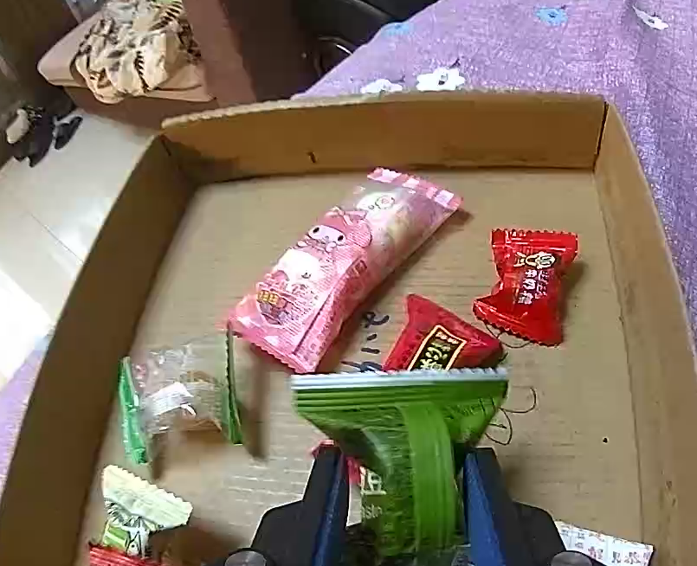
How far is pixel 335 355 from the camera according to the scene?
18.3 cm

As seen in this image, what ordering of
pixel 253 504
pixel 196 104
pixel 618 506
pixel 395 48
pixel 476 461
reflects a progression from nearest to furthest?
pixel 476 461 → pixel 618 506 → pixel 253 504 → pixel 395 48 → pixel 196 104

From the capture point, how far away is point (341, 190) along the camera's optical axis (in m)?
0.236

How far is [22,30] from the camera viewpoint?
2.259 m

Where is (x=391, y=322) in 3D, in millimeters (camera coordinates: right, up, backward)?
(15, -14, -186)

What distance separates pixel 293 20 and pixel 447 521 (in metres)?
1.342

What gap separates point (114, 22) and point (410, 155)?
2.126 metres

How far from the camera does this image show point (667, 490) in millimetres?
118

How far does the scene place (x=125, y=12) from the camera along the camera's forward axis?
1.833m

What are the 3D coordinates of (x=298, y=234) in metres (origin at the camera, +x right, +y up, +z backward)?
(-0.022, 0.021, -0.226)

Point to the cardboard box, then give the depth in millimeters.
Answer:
[634, 211], 165 millimeters

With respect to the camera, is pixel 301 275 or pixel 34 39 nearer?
pixel 301 275

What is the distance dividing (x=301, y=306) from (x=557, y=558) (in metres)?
0.123

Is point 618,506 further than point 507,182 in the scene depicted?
No

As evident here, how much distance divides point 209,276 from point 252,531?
0.366ft

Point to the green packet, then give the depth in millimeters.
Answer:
[409, 444], 103 millimeters

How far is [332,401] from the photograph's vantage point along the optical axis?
0.386 feet

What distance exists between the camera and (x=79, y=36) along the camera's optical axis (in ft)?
6.473

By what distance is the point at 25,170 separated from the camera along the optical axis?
2308 mm
